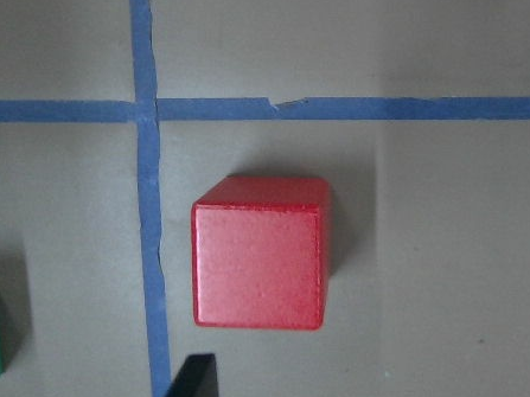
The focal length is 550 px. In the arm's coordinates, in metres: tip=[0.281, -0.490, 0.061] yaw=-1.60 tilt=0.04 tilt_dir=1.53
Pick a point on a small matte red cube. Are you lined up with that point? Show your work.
Small matte red cube: pixel (259, 254)
Where the gripper would land: (374, 277)
Error right in the picture ≈ -0.040 m
Error up in the picture ≈ 0.025 m
Picture right, in the arm's axes = (cos(yaw), sin(yaw)) = (cos(-1.60), sin(-1.60)) = (-0.029, -1.000)
Picture up, in the arm's axes = (-sin(yaw), cos(yaw)) = (1.000, -0.029)
Move = error right × picture right + error up × picture up = -0.040 × (-0.029, -1.000) + 0.025 × (1.000, -0.029) = (0.026, 0.039) m
New position = tip + move = (0.281, -0.490) + (0.026, 0.039) = (0.307, -0.451) m
Length of the move = √(0.026² + 0.039²) = 0.047 m
Lined up (within 0.02 m)? 0.047 ≥ 0.02, so no
